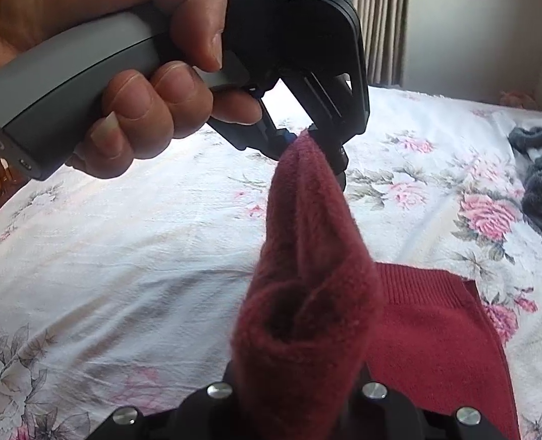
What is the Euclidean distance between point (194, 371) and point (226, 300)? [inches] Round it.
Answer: 4 in.
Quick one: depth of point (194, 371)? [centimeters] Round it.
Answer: 28 cm.
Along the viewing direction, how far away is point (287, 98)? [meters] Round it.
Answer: 0.99 m.
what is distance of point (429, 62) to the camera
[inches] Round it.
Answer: 54 in.
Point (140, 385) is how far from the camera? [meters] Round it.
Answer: 0.26 m.
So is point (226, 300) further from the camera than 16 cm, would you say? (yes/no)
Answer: Yes.
